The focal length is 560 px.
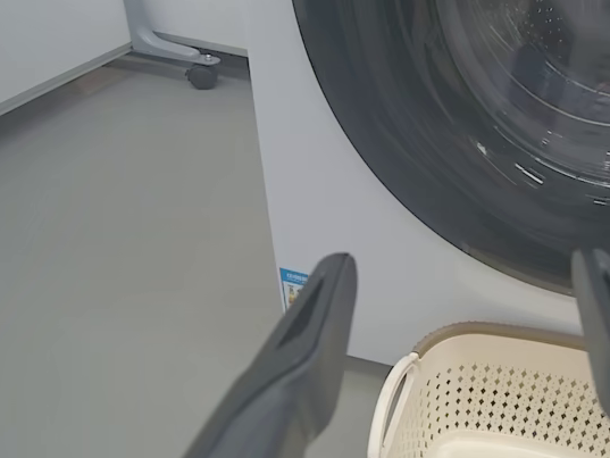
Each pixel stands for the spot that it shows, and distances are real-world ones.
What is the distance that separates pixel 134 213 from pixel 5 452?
12.14 inches

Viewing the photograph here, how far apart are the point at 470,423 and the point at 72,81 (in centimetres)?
85.8

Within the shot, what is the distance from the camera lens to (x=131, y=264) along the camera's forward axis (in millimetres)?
671

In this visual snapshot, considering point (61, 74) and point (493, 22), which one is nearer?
point (493, 22)

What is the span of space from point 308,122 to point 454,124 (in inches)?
4.33

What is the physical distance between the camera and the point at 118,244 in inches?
27.26

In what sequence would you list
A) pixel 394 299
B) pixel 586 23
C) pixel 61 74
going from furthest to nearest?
1. pixel 61 74
2. pixel 394 299
3. pixel 586 23

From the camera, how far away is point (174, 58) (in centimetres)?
104.6

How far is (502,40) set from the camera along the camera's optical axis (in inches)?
13.76

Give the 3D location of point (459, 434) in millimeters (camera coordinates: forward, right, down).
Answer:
(488, 137, 187)

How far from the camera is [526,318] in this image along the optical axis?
434mm

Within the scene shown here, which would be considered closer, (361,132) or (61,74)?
(361,132)

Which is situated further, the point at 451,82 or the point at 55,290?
the point at 55,290

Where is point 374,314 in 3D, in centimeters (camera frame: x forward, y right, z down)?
(51.1, 6.4, 7.8)

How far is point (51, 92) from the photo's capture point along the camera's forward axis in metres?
0.993

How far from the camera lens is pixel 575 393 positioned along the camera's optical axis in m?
0.432

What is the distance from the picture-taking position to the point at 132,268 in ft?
2.185

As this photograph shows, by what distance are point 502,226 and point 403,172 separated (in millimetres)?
81

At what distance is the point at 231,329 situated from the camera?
0.608 m

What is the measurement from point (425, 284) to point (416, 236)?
5.1 centimetres

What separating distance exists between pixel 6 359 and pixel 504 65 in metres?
0.503

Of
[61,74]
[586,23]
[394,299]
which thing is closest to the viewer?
[586,23]

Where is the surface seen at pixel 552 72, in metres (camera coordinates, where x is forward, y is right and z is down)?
(0.354, 0.170, -0.110)
